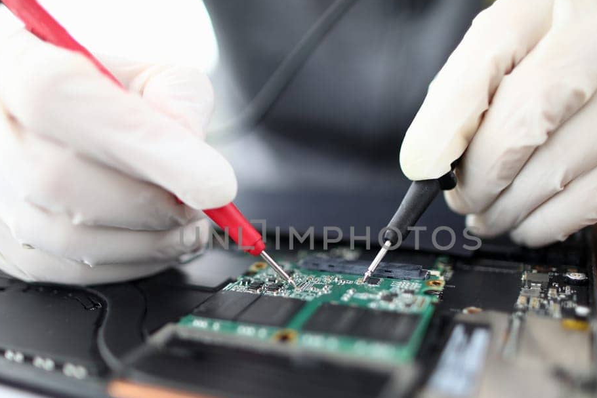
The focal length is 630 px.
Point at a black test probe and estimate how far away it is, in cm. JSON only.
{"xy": [411, 213], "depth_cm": 21.0}
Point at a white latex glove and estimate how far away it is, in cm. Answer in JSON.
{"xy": [590, 109], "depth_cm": 20.8}
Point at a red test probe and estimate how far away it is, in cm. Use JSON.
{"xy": [39, 29], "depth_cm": 18.7}
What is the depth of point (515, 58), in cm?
20.9
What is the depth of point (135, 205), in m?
0.20
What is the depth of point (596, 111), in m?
0.21
